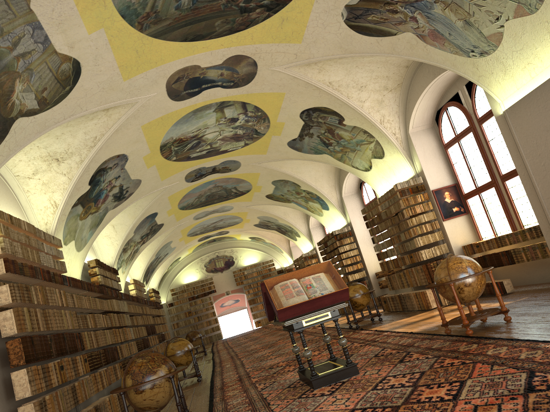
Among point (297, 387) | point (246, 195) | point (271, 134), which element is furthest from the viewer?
point (246, 195)

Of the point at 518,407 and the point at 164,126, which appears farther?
the point at 164,126

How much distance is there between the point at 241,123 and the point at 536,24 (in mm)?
9284

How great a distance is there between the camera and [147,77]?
434 inches

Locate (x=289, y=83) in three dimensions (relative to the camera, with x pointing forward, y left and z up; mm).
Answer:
(13345, -414, 3691)

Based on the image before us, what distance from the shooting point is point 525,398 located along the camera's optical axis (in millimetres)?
4449

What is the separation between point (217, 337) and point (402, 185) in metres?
25.5

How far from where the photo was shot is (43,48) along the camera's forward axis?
26.6 ft

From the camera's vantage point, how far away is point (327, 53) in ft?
38.6

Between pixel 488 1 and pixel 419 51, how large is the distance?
2.14m

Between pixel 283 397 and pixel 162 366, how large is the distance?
2.06 metres

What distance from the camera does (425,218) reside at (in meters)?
14.2

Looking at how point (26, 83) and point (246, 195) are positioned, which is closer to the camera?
point (26, 83)

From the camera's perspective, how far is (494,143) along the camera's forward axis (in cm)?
1239

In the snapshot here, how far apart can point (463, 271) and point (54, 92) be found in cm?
842

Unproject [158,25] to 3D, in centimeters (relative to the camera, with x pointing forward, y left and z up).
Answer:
(945, 232, 378)

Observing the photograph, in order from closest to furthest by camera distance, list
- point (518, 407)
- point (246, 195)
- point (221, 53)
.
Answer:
point (518, 407) → point (221, 53) → point (246, 195)

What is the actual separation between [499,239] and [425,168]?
3307mm

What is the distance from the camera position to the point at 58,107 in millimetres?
9712

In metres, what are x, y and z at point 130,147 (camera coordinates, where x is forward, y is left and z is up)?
(13.87, 4.20, 1.99)

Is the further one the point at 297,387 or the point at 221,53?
the point at 221,53

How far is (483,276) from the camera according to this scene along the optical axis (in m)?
8.63

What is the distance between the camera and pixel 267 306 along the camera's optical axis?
901cm
